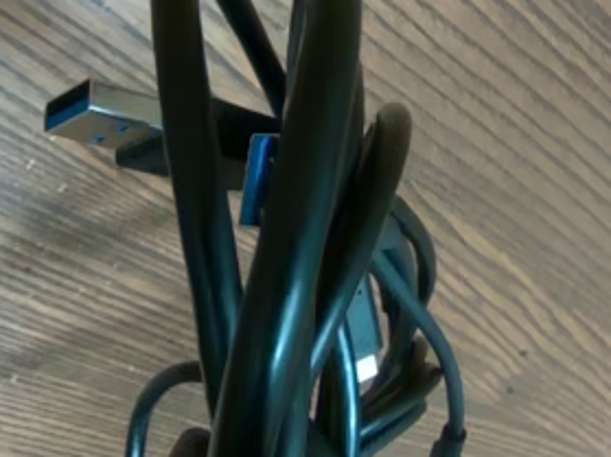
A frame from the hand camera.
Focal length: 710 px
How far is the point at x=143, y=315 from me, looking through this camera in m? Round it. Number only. 0.25
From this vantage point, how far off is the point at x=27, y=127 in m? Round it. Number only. 0.20
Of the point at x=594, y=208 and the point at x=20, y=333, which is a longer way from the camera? point at x=594, y=208
